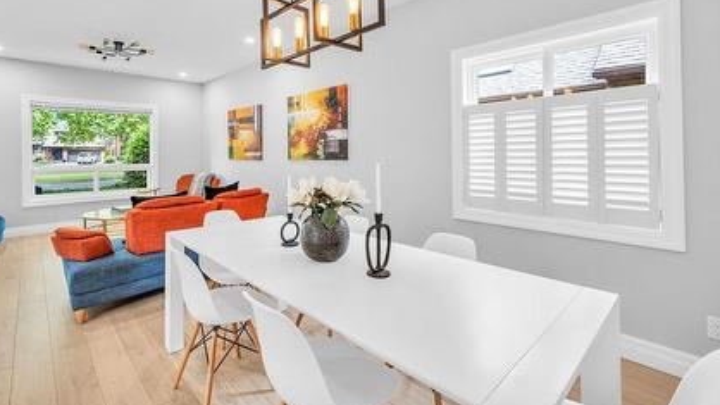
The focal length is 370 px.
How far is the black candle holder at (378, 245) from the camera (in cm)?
148.4
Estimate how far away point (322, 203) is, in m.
1.648
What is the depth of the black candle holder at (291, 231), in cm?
209.1
